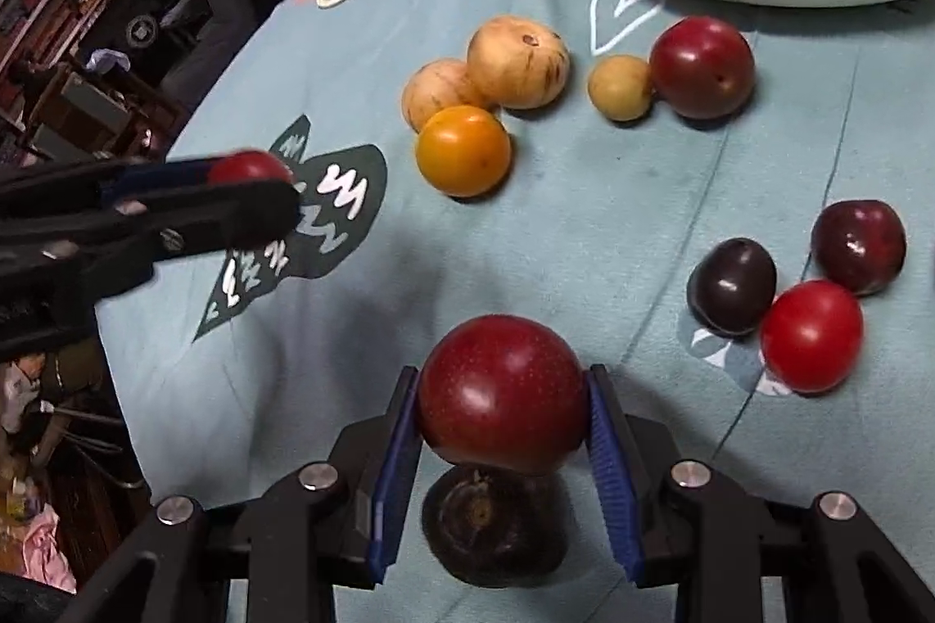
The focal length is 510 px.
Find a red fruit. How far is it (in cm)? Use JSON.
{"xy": [502, 389], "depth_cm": 9.8}
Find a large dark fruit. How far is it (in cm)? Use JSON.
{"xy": [493, 525], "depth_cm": 13.2}
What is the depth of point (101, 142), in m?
2.264
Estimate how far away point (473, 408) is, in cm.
9.8
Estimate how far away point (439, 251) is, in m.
0.209
